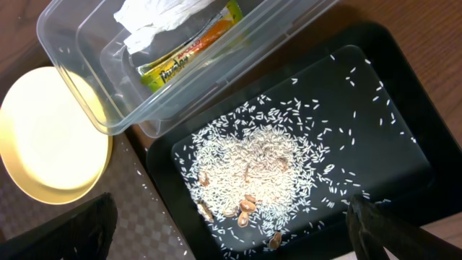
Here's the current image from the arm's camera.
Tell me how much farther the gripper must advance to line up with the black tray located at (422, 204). 107 mm.
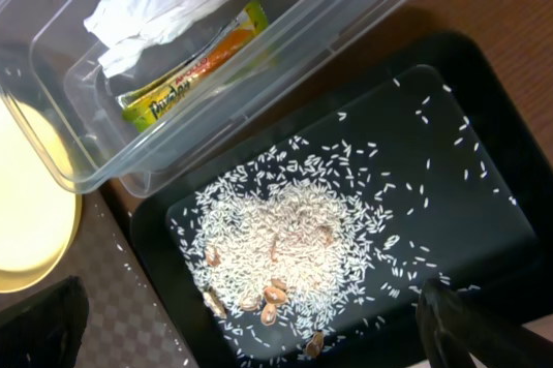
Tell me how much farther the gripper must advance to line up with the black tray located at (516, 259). 120 mm.
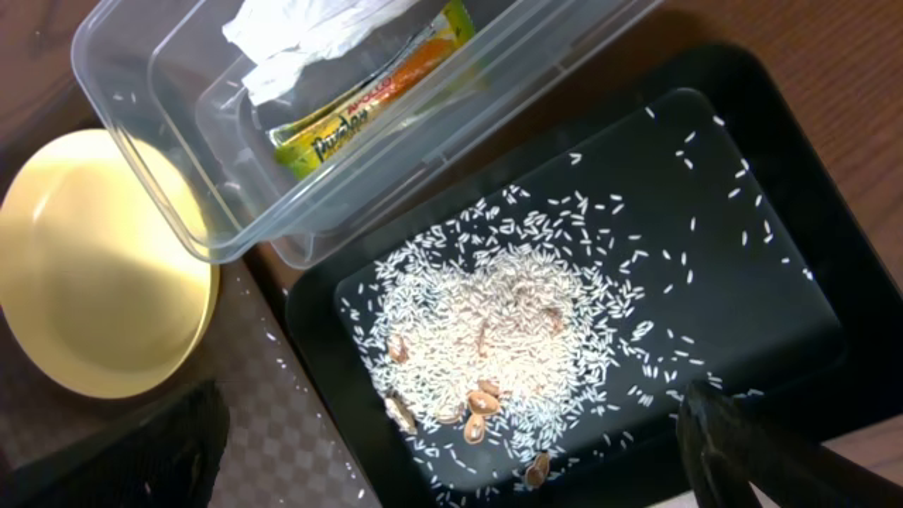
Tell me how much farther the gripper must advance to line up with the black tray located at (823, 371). 116 mm.
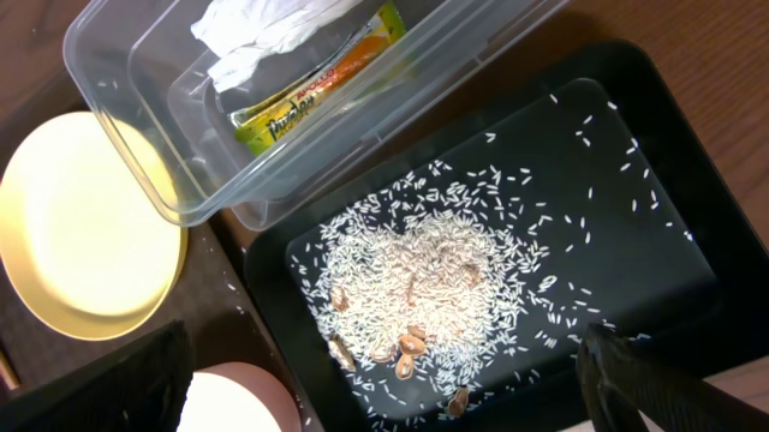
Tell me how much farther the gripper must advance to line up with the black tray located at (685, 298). 122 mm.
